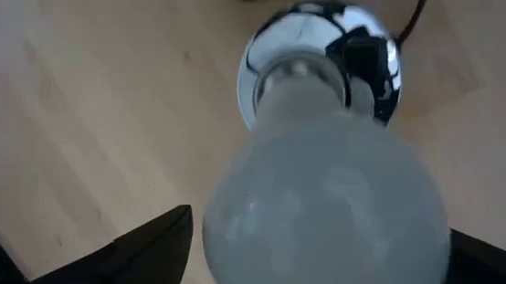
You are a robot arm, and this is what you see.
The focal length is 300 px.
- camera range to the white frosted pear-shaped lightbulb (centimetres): 6
